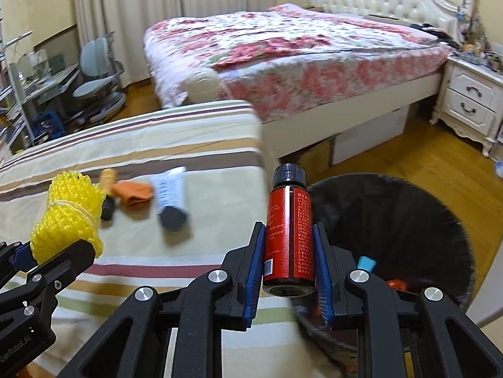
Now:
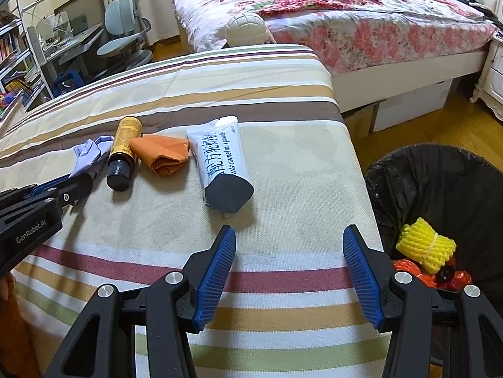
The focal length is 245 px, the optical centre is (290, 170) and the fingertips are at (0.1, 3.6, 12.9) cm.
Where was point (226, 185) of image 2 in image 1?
[170, 213]
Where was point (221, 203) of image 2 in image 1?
[169, 224]
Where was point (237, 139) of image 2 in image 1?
[182, 184]
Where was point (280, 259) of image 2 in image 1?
[204, 258]
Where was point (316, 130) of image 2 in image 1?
[237, 174]
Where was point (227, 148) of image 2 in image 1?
[173, 190]
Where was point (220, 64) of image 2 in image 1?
[177, 122]
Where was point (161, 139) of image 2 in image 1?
[133, 185]
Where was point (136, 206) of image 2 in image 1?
[117, 230]
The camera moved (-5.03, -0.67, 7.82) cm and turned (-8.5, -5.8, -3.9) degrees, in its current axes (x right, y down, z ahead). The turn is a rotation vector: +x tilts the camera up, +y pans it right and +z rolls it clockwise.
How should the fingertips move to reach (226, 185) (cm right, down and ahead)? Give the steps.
In image 1: (170, 213)
Lens distortion: too large to triangulate
Depth by eye ~ 12.4 cm
Right of the camera = (x - centre x) * depth / focal length = (226 - 290) * 12.4 / 245 = -3.2 cm
Down from the camera = (y - centre y) * depth / focal length = (185 - 170) * 12.4 / 245 = 0.8 cm
Offset = (right, down, depth) - fingertips = (-3.2, 0.8, 12.4) - (0.1, 3.6, 12.9) = (-3.3, -2.8, -0.5) cm
Would the fingertips close on that exact spot? no
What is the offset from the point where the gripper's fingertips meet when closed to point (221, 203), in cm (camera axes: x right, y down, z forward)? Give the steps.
In image 1: (169, 224)
Lens distortion: too large to triangulate
Depth by eye ~ 13.1 cm
Right of the camera ~ -3.8 cm
Down from the camera ~ 1.9 cm
Offset = (right, down, depth) - fingertips = (-3.8, 1.9, 13.1) - (0.1, 3.6, 12.9) = (-3.9, -1.7, 0.2) cm
Would the fingertips close on that exact spot? maybe
